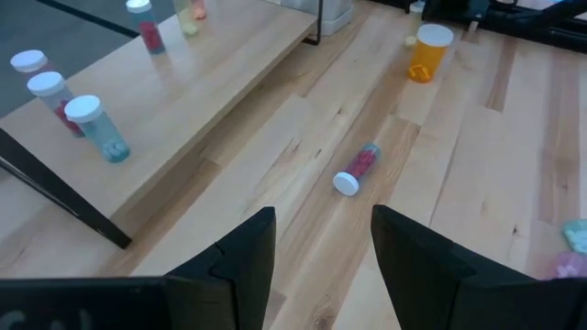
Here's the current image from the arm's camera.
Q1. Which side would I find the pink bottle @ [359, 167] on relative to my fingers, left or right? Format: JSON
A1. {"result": "right"}

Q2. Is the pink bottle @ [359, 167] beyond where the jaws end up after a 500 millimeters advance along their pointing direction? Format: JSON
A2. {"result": false}

